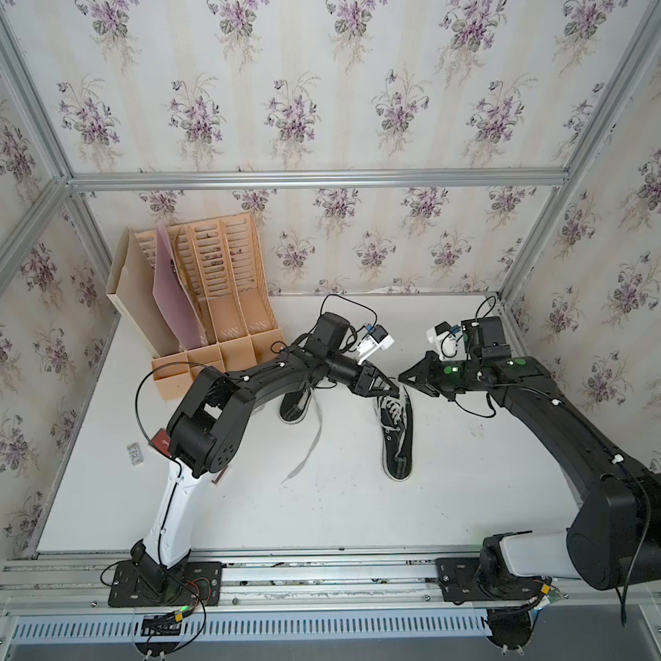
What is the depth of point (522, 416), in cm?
56.9
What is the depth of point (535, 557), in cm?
57.7
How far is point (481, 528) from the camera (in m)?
0.810
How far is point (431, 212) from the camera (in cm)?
107.5
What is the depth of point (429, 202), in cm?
105.6
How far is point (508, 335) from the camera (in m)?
1.170
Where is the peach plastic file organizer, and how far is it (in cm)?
(220, 259), 111.5 cm
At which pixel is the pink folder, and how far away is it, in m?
(179, 310), 1.009 m
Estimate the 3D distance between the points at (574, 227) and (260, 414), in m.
0.894
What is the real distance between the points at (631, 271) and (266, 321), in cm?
85.8
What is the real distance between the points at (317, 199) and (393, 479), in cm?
70.3
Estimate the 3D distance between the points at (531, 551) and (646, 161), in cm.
76.6
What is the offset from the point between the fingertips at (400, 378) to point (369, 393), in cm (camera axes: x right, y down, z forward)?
-6.8, 2.8, -2.1
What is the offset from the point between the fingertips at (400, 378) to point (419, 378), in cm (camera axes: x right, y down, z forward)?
1.2, -1.1, -9.6
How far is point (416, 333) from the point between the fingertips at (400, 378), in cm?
9.9
